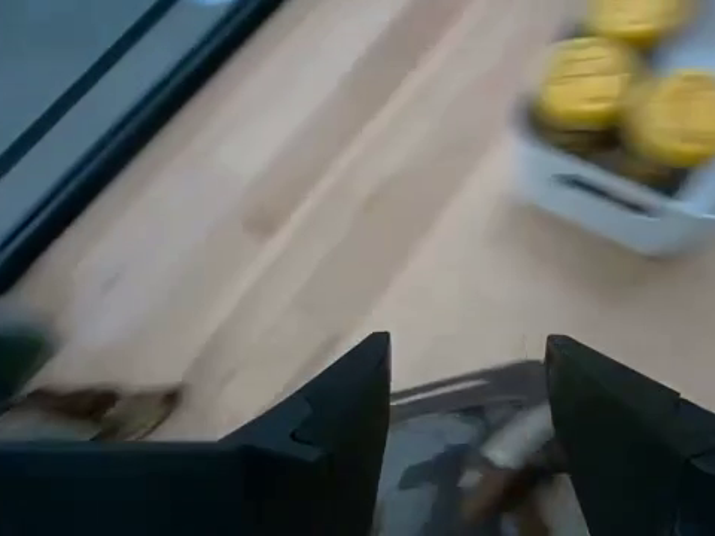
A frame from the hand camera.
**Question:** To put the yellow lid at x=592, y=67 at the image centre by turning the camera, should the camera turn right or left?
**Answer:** right

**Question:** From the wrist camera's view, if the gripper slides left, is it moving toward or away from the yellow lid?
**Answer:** away from

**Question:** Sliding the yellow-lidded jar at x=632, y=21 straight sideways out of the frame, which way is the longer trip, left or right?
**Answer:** left

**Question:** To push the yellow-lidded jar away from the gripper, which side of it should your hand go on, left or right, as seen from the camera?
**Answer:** left

